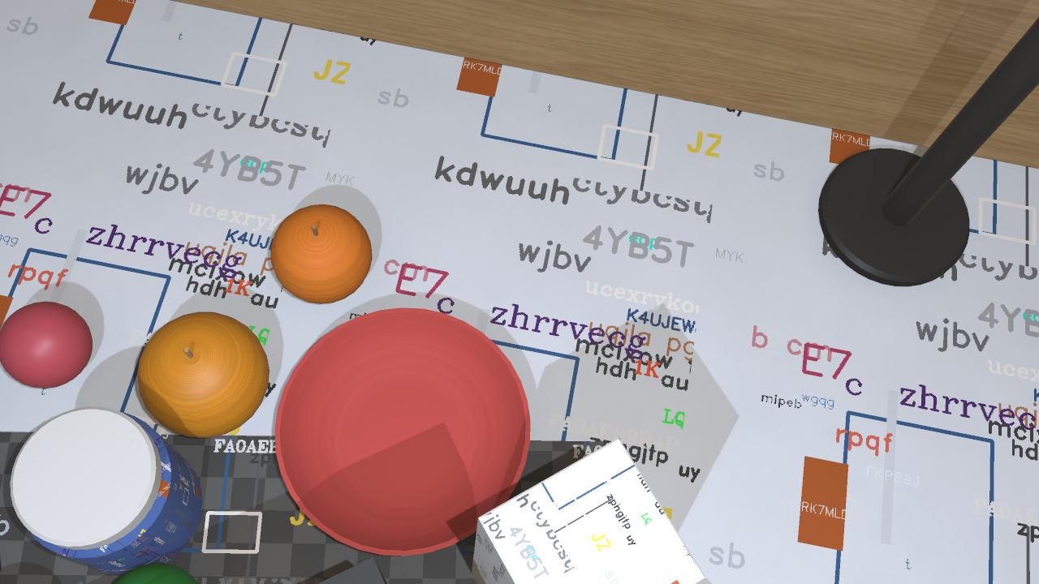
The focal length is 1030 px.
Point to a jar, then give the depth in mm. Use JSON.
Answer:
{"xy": [105, 491], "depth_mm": 528}

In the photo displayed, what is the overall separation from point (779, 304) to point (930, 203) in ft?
0.438

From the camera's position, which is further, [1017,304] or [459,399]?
[1017,304]

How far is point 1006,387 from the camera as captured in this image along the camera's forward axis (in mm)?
688

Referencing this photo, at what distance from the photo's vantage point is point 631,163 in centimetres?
73.6

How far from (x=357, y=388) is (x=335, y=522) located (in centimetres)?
9.0

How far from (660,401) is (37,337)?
384 millimetres

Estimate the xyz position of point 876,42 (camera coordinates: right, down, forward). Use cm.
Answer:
(55.9, -39.1, 161.2)

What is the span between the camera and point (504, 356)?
641 mm

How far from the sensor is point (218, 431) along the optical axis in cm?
60.7

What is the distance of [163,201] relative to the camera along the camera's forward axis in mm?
704

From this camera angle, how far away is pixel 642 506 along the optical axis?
44.9 centimetres

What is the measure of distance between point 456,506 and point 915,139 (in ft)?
3.861

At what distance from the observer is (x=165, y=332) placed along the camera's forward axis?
1.974 feet

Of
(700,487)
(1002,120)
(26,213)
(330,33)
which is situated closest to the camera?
(1002,120)

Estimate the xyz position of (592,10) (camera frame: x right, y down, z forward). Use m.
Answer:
(0.115, -0.438, 1.603)

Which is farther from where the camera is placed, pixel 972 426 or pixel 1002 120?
pixel 972 426

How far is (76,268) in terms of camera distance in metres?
0.681
